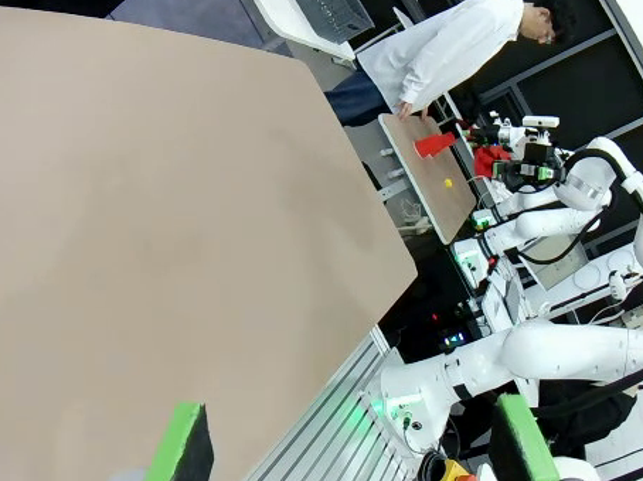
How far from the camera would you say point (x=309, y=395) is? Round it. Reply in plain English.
Relative to the camera, point (x=309, y=395) sits at a depth of 0.64 m.
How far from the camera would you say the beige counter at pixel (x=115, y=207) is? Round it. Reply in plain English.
Relative to the camera, the beige counter at pixel (x=115, y=207) sits at a depth of 0.51 m.
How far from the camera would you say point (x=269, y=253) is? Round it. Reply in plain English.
Relative to the camera, point (x=269, y=253) sits at a depth of 0.72 m.
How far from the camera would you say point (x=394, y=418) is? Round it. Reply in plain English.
Relative to the camera, point (x=394, y=418) sits at a depth of 1.04 m.
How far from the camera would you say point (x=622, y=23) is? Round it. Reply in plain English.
Relative to the camera, point (x=622, y=23) sits at a depth of 2.64 m.
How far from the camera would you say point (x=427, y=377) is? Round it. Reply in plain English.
Relative to the camera, point (x=427, y=377) sits at a depth of 1.03 m.
